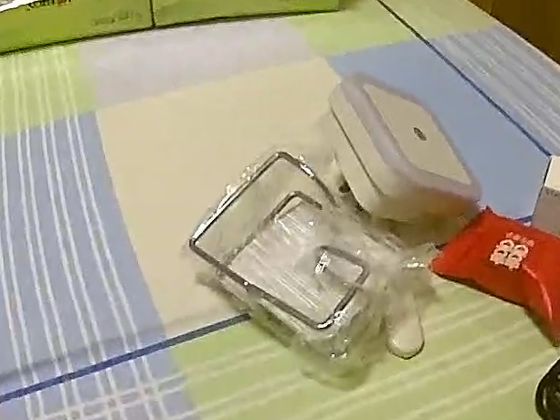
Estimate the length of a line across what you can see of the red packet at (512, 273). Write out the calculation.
Real size ≈ 3.2 cm
Opposite edges: (499, 297), (537, 230)
Apparent size = √((537 - 499)² + (297 - 230)²) = 77 px
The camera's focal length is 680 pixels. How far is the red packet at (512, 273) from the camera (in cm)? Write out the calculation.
Depth = focal length × real size / apparent size = 680 × 3.2 / 77 = 28.3 cm
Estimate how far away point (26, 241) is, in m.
0.294
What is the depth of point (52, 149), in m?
0.340
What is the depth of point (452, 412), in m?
0.242
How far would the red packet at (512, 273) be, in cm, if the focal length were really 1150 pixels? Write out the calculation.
Depth = focal length × real size / apparent size = 1150 × 3.2 / 77 = 47.8 cm
